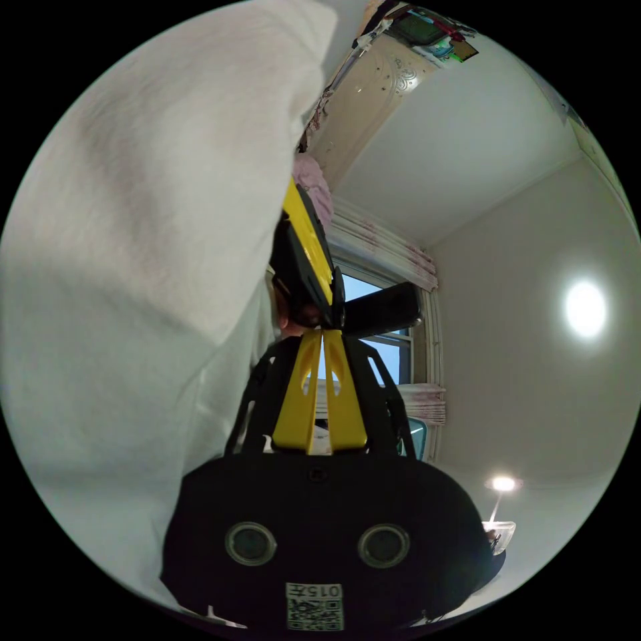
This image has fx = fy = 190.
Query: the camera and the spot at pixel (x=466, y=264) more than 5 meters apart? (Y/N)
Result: N
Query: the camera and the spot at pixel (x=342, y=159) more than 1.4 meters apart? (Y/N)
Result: Y
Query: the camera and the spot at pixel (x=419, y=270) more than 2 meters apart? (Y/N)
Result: Y
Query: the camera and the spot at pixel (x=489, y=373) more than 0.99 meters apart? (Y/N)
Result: Y
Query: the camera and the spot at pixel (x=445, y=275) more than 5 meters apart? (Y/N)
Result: N
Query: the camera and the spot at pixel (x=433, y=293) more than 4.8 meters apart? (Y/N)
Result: N
